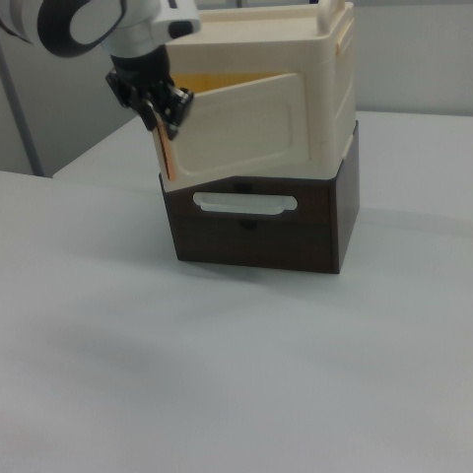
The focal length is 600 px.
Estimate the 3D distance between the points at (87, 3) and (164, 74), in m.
0.19
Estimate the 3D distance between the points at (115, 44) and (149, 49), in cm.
4.2
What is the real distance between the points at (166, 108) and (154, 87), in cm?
4.5
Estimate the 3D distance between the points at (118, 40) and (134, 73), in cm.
5.9
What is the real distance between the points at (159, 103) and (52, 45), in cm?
22.6
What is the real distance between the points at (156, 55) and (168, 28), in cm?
4.5
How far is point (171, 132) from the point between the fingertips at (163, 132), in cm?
3.1
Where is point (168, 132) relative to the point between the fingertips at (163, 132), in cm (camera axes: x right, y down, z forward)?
1.2, 0.5, -3.0
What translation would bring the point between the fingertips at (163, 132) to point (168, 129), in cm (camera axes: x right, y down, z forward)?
1.3, 0.2, -3.4
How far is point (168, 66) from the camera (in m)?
0.81
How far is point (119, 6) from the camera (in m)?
0.66
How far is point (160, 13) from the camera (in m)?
0.74
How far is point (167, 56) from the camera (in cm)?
80.3
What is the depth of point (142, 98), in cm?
86.2
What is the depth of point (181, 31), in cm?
75.3
